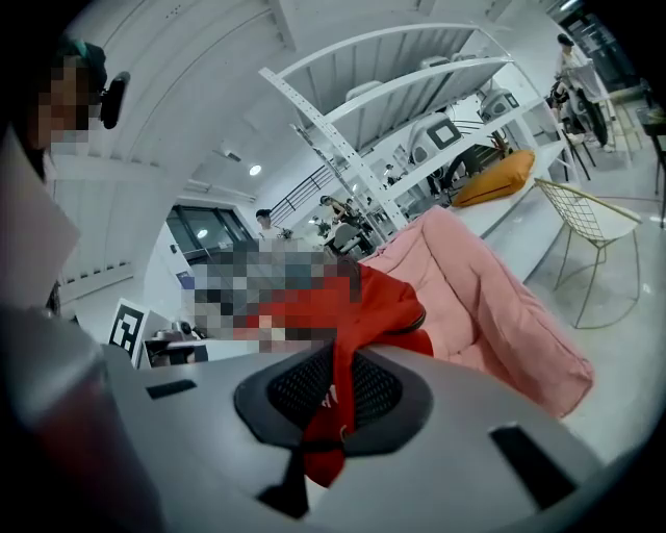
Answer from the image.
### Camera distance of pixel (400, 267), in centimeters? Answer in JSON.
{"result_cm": 57.5}

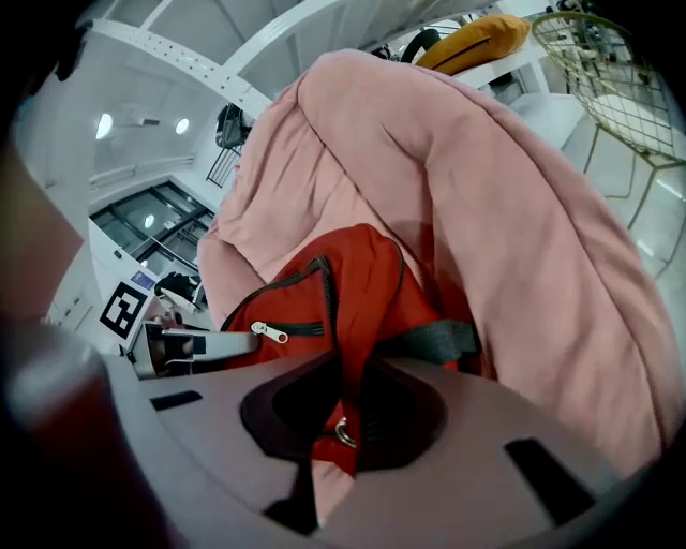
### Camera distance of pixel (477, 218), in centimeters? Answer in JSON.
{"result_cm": 10.2}

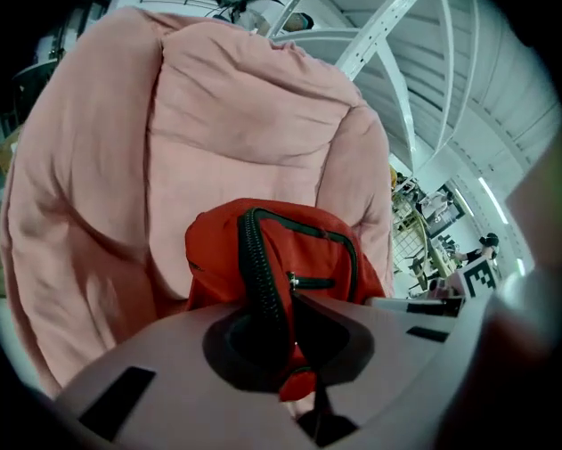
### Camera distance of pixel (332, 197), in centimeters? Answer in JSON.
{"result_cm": 29.7}

